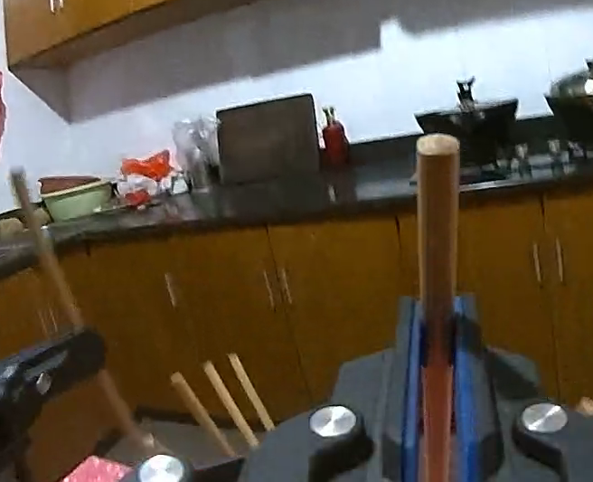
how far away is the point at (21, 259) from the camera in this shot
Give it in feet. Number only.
5.5
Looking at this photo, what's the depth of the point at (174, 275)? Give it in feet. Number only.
5.9
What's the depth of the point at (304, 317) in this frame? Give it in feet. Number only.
5.4
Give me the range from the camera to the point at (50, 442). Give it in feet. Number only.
5.5
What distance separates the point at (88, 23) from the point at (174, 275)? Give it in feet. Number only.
3.4
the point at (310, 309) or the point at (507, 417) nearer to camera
point at (507, 417)
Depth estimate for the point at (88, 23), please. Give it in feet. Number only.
6.4
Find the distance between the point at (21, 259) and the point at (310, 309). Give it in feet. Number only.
3.2
